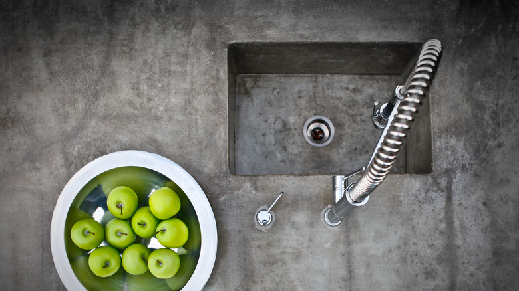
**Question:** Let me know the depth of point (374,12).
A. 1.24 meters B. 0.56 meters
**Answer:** A. 1.24 meters

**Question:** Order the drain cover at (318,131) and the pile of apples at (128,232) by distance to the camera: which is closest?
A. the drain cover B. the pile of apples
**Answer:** B. the pile of apples

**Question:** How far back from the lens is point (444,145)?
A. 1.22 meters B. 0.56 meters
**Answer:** A. 1.22 meters

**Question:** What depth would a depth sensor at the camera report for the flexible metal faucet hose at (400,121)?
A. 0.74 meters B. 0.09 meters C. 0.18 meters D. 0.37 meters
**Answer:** A. 0.74 meters

